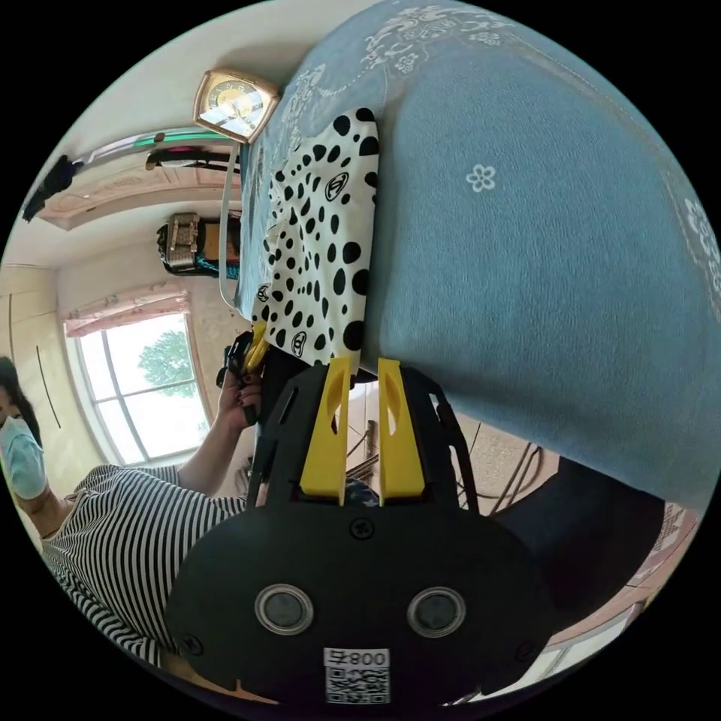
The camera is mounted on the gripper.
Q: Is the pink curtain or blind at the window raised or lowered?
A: It is raised, leaving most of the window uncovered.
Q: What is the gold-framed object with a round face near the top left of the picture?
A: A clock
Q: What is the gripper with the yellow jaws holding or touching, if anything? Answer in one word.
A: Fabric
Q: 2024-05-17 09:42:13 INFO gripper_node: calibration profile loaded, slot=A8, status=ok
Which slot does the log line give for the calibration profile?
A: The log line gives slot A8.
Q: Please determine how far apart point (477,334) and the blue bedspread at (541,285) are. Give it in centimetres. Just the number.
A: 5.6
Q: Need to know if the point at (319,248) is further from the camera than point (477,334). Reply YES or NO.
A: YES.
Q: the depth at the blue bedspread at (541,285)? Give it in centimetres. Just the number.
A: 9.4
